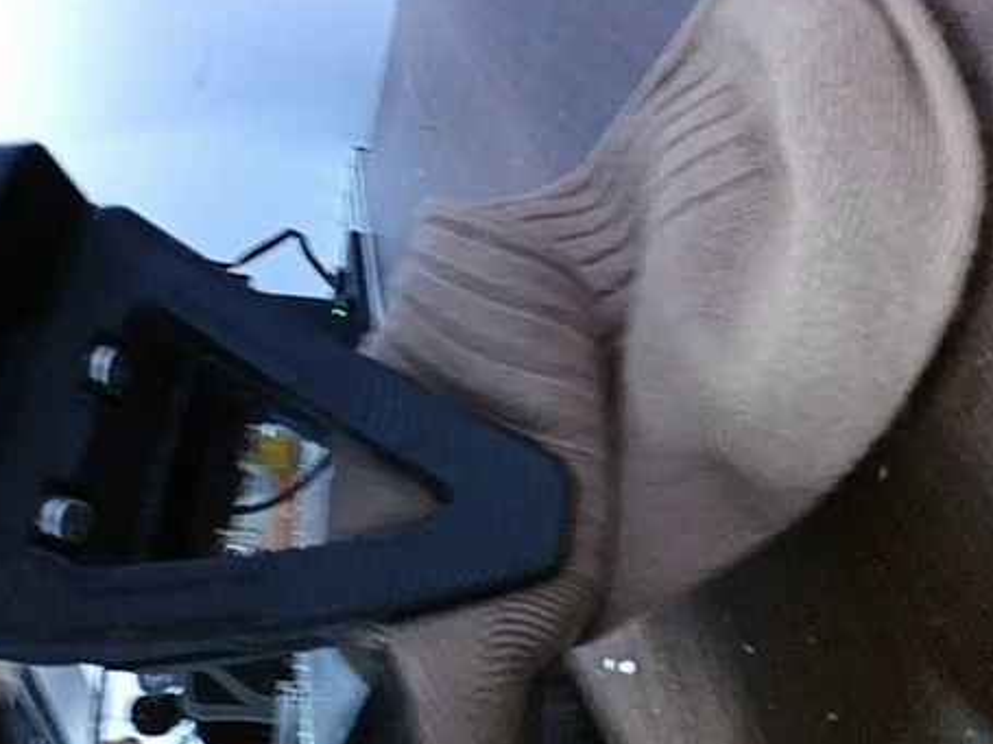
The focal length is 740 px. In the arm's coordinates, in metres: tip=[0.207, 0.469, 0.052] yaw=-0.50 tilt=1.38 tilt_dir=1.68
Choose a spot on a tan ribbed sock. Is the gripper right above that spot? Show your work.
Tan ribbed sock: at (782, 249)
Where the gripper would land: (476, 680)
Error right in the image ≈ 0.047 m
Error up in the image ≈ 0.045 m
Image right, in the arm's axes = (cos(yaw), sin(yaw)) = (cos(-0.50), sin(-0.50)) = (0.878, -0.479)
Image up, in the arm's axes = (-sin(yaw), cos(yaw)) = (0.479, 0.878)
Move = error right × image right + error up × image up = 0.047 × (0.878, -0.479) + 0.045 × (0.479, 0.878) = (0.063, 0.017) m
Target = tip + move = (0.207, 0.469) + (0.063, 0.017) = (0.270, 0.486) m
Distance to move = √(0.063² + 0.017²) = 0.065 m
Lined up (within 0.02 m)? 0.065 ≥ 0.02, so no
